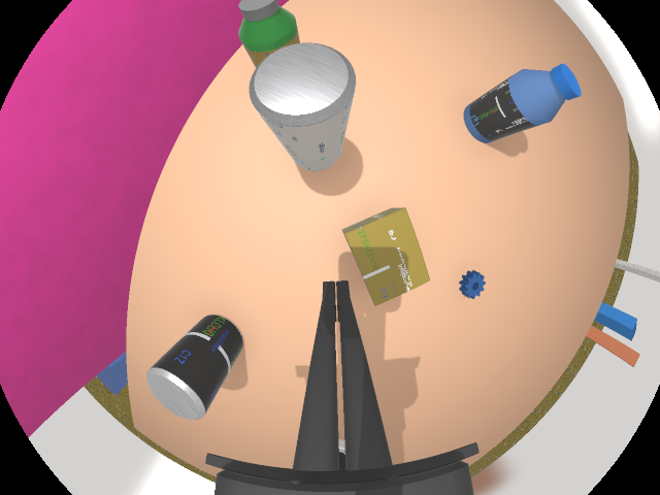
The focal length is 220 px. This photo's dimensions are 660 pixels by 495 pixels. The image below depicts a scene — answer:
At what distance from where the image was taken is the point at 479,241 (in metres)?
0.231

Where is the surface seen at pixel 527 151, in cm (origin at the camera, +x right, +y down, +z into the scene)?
(28.4, -13.9, 20.8)

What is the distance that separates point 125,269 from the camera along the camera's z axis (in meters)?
0.453

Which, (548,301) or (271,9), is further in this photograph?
(548,301)

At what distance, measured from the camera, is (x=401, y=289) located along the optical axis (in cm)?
19.2

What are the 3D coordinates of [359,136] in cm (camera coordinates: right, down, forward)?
(3.1, -11.6, 21.2)

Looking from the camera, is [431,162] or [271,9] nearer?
[271,9]

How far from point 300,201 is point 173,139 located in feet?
1.560

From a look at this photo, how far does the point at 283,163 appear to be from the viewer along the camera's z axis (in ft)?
0.709

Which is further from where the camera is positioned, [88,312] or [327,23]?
[88,312]

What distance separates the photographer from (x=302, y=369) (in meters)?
0.258

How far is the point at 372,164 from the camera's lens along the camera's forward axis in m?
0.217

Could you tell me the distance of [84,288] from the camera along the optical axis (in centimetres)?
29.5

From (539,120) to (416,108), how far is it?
13.7cm

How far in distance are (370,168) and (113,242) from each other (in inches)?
24.11

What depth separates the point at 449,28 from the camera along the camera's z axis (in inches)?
6.96

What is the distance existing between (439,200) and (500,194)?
98 millimetres
